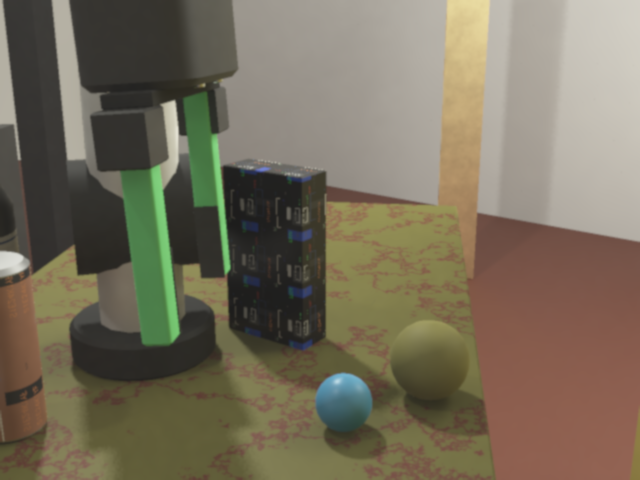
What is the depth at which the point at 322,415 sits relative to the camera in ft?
1.95

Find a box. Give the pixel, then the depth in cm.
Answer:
[276, 251], 73.0 cm

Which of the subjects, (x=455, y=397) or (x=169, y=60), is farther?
(x=455, y=397)

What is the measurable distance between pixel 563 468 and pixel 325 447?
4.742ft

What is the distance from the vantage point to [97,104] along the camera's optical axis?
0.62 meters

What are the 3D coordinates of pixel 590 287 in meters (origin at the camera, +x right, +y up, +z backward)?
(1.005, -0.176, -2.991)

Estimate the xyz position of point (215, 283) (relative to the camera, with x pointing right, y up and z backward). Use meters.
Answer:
(-0.118, -0.049, -0.912)

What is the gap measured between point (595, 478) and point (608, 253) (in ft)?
5.66

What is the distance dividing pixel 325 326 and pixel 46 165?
230.8 centimetres

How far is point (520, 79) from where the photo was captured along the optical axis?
12.116 ft

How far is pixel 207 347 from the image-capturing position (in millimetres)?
717

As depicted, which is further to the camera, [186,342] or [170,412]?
[186,342]

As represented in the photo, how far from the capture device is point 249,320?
772 millimetres

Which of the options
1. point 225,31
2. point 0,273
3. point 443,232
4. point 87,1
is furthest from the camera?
point 443,232

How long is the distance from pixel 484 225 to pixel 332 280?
2955 mm

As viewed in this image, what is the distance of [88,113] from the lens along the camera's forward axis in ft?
2.07

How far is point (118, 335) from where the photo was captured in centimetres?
69.0

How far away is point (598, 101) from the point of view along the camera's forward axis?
3.50 metres
